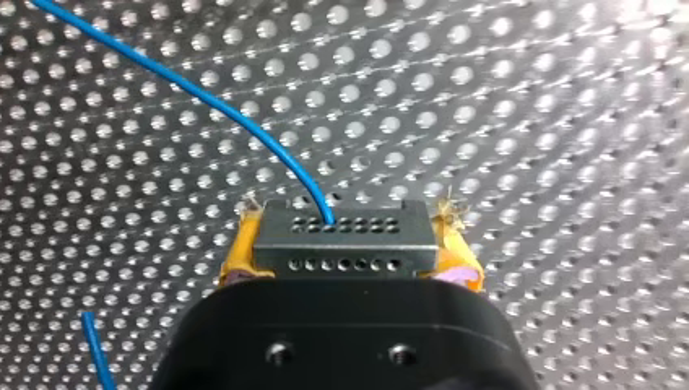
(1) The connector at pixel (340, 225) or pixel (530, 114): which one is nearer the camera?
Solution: the connector at pixel (340, 225)
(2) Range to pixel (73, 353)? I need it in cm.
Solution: approx. 38.8 centimeters
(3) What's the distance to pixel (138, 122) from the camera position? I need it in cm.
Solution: approx. 30.1 centimeters
